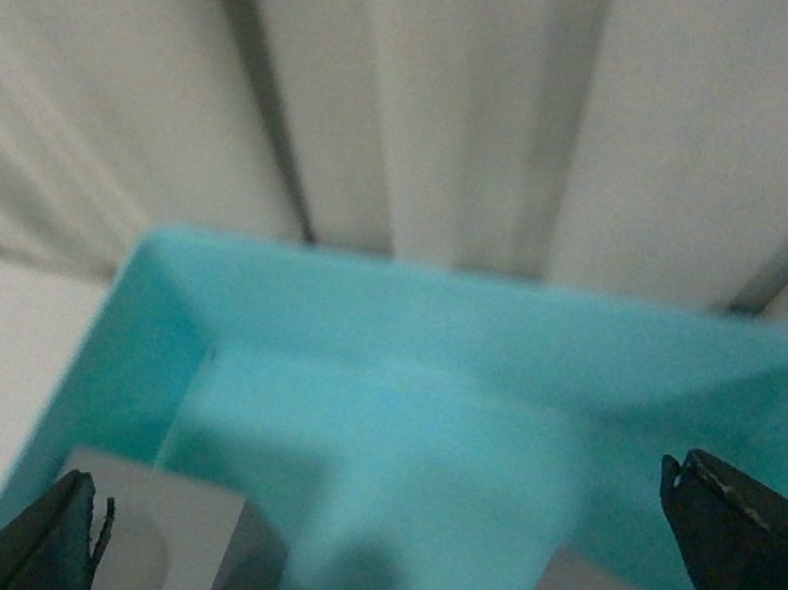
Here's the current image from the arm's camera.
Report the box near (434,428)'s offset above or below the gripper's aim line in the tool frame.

16.4 centimeters down

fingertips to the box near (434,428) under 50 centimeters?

Yep

